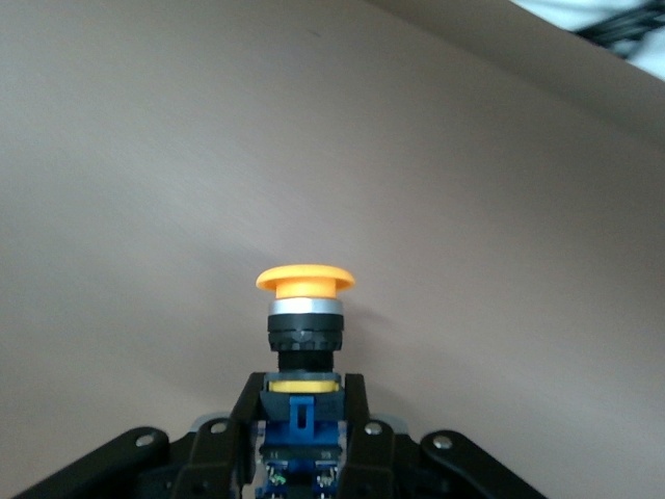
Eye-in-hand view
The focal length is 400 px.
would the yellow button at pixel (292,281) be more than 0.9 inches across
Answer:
no
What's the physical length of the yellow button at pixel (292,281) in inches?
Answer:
1.4 inches
